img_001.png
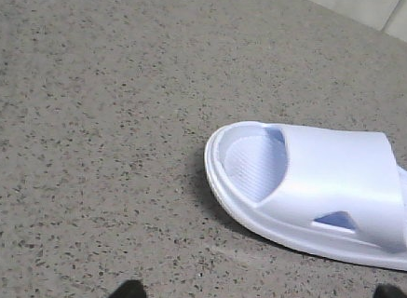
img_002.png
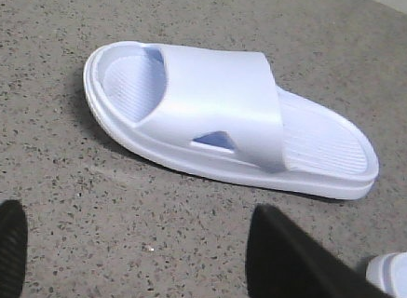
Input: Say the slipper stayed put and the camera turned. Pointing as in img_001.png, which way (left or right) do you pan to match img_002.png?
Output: Right.
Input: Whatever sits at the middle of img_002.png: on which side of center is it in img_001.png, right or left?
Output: Right.
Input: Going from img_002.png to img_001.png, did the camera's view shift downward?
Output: No.
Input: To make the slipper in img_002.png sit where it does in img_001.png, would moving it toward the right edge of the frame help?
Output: Yes.
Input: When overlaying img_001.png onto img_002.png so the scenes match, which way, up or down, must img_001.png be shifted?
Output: Up.
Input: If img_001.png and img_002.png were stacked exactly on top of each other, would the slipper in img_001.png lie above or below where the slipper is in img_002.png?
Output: Below.
